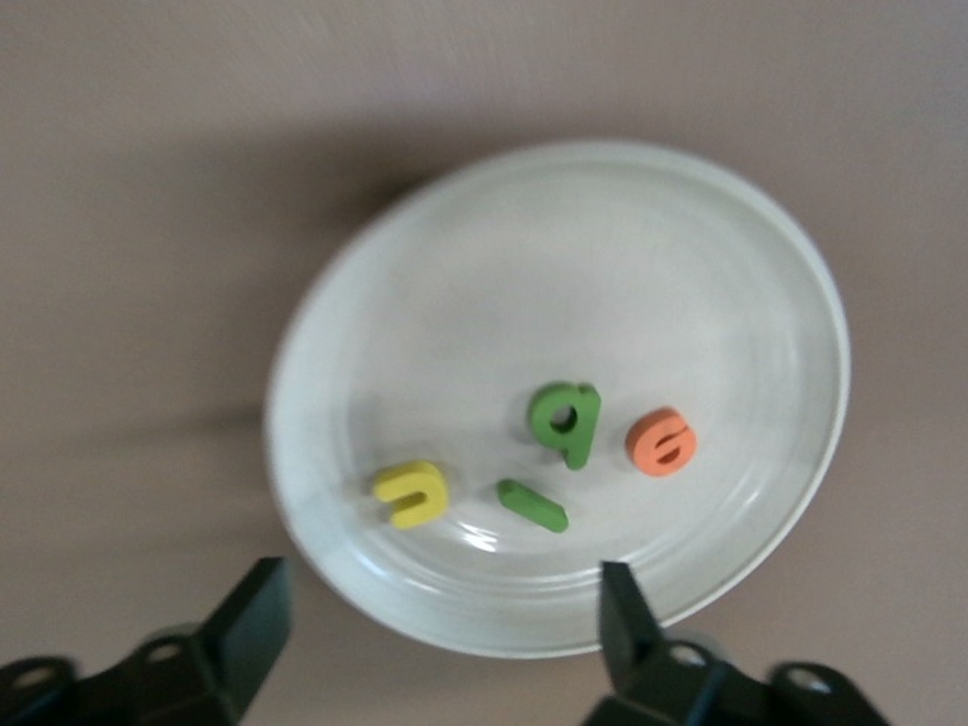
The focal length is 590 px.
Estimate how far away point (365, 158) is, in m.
0.180
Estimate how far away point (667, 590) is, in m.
0.244
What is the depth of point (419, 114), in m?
0.177
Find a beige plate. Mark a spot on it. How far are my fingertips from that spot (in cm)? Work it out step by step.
Where the fingertips would meet: pixel (449, 578), depth ~ 16.4 cm
Beige plate: pixel (726, 257), depth ~ 19.7 cm
Forward = object depth - fingertip depth = 19.7 - 16.4 = 3.3 cm
Right of the fingertips ~ 9.1 cm
Down from the fingertips ~ -9.6 cm
Total distance = sqrt(forward**2 + right**2 + down**2) = sqrt(3.3**2 + 9.1**2 + (-9.6)**2) = 13.6 cm
